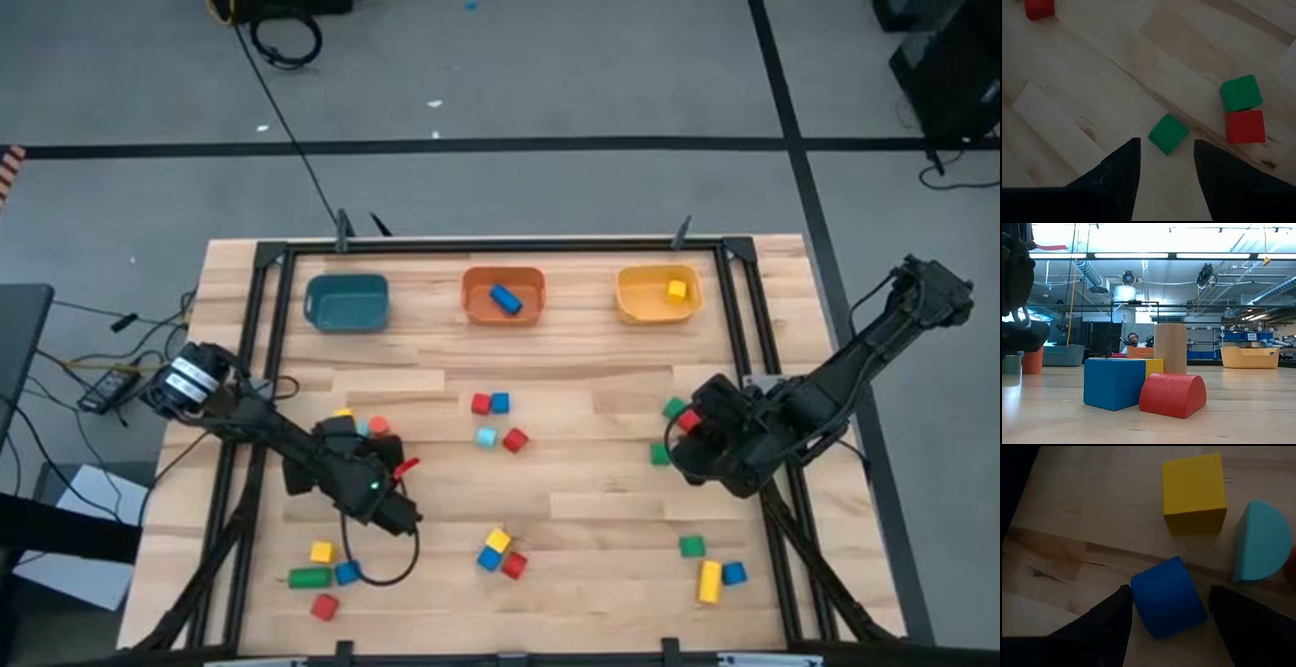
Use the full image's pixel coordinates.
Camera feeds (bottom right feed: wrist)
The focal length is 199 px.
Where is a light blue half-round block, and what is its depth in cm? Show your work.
Location: (1260, 539)
Opposite edges: (1261, 579), (1266, 502)
Size in pixels = √((1266 - 1261)² + (579 - 502)²) = 77 px
Actual size ≈ 3.2 cm
Distance = focal length × actual size / size in pixels = 199 × 3.2 / 77 = 8.3 cm
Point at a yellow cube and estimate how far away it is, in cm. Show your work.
Location: (1195, 491)
Opposite edges: (1163, 497), (1225, 492)
Size in pixels = √((1225 - 1163)² + (497 - 492)²) = 62 px
Actual size ≈ 2.7 cm
Distance = focal length × actual size / size in pixels = 199 × 2.7 / 62 = 8.7 cm
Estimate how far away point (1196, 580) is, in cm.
11.1
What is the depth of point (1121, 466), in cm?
13.6
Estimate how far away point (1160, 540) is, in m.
0.12
